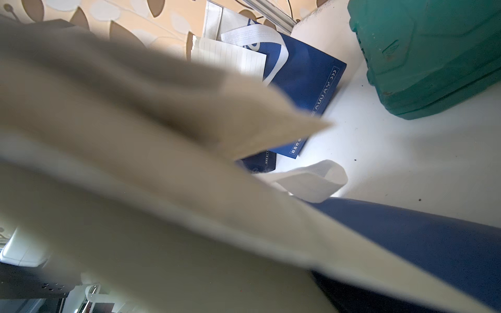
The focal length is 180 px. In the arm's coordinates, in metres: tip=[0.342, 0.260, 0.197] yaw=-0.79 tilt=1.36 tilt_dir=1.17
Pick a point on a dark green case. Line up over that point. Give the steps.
Dark green case: pixel (430, 43)
Going straight down, the gripper lands at: (424, 274)
Error right in the image ≈ 0.112 m
Error up in the image ≈ 0.163 m
Image right, in the arm's axes = (cos(yaw), sin(yaw)) = (cos(-0.79), sin(-0.79)) = (0.704, -0.710)
Image up, in the arm's axes = (-sin(yaw), cos(yaw)) = (0.710, 0.704)
Move = error right × image right + error up × image up = 0.112 × (0.704, -0.710) + 0.163 × (0.710, 0.704) = (0.195, 0.035) m
New position = tip + move = (0.342, 0.260) + (0.195, 0.035) = (0.537, 0.295) m
Distance to move = √(0.195² + 0.035²) = 0.198 m
Lined up already (within 0.02 m)? 0.198 ≥ 0.02, so no
